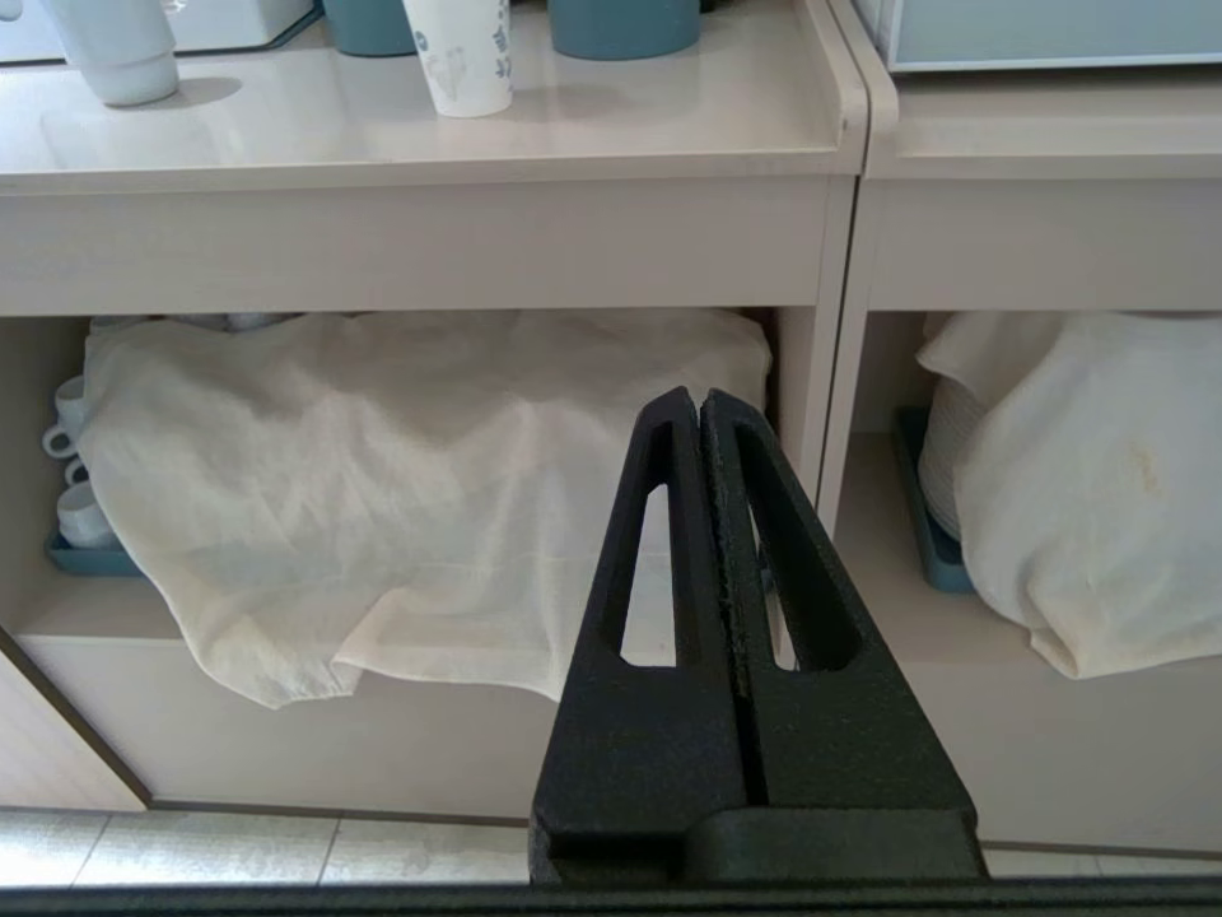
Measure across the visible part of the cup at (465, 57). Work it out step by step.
Real span: about 5.6 cm
Endpoints: (420, 59), (511, 56)
Span in the image = sqrt((511 - 420)^2 + (59 - 56)^2) = 91 px
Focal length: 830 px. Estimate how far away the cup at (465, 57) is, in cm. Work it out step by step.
Depth = focal length * real span / span in the image = 830 * 5.6 / 91 = 51.1 cm
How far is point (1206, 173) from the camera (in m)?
0.455
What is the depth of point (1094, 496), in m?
0.733
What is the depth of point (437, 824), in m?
1.085
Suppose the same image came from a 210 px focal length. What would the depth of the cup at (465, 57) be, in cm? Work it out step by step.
Depth = focal length * real span / span in the image = 210 * 5.6 / 91 = 12.9 cm
